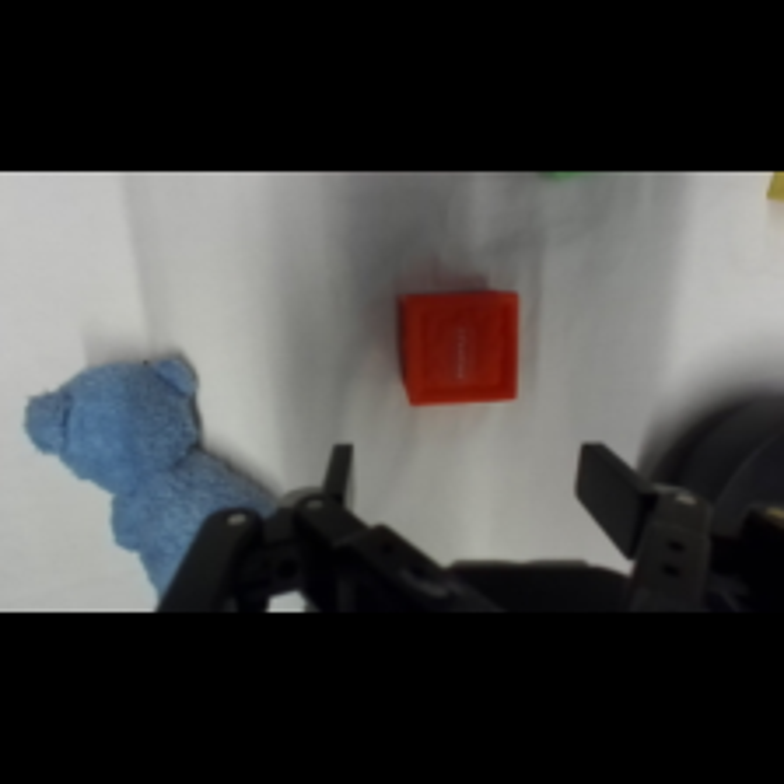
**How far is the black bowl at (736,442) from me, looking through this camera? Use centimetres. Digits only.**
22.9

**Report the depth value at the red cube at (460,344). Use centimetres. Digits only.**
20.8

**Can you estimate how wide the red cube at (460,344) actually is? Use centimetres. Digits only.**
5.8

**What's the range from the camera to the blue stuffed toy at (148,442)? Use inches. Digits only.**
8.9

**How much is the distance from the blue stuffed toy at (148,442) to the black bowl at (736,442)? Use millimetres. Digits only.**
316

